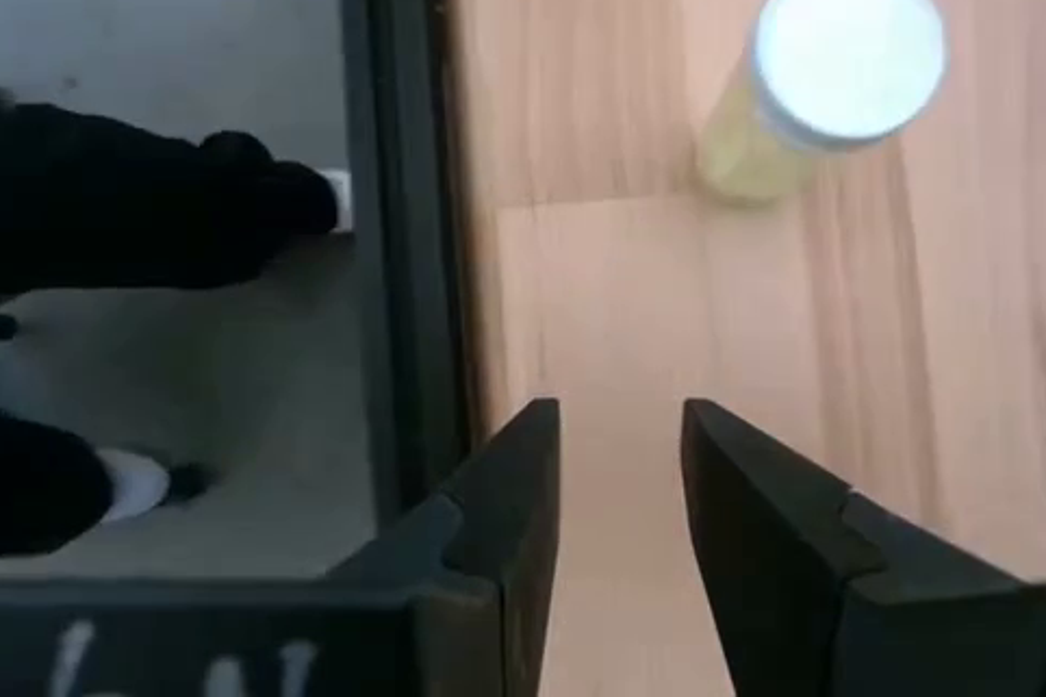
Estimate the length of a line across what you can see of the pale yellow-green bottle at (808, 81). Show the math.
Real size ≈ 2.4 cm
Opposite edges: (746, 51), (900, 127)
Size in the image = √((900 - 746)² + (127 - 51)²) = 172 px
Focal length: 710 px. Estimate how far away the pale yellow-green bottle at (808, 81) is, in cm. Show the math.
Distance = focal length · real size / size in the image = 710 · 2.4 / 172 = 9.9 cm
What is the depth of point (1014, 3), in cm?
16.0
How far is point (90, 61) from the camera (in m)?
0.729
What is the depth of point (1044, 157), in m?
0.158
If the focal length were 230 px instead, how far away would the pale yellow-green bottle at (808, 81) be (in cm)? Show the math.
Distance = focal length · real size / size in the image = 230 · 2.4 / 172 = 3.2 cm
